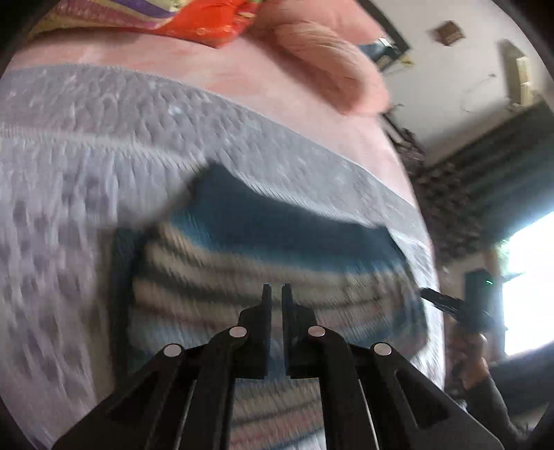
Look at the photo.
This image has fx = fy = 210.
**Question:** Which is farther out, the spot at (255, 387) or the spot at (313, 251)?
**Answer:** The spot at (313, 251).

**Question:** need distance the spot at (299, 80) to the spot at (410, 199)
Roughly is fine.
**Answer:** 571 mm.

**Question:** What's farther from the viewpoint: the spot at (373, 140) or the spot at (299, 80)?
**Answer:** The spot at (373, 140).

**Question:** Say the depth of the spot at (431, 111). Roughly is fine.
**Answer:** 1441 mm.

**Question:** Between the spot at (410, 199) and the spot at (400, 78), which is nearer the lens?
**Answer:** The spot at (410, 199).

